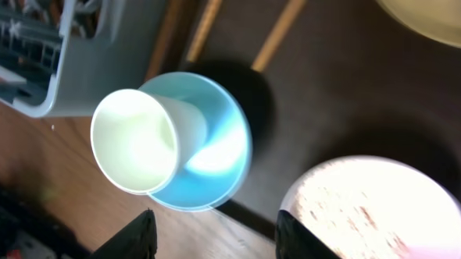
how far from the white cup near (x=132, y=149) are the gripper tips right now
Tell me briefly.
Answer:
Distance is 13.2cm.
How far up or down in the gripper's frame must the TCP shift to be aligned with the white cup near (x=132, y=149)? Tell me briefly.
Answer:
Go 2.2cm down.
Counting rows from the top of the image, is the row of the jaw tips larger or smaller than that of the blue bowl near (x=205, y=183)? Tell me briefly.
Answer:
The row number is larger for the jaw tips.
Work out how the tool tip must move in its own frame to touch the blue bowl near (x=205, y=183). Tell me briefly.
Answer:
Move the gripper 0.8cm to the left, 7.2cm down and 13.7cm forward.
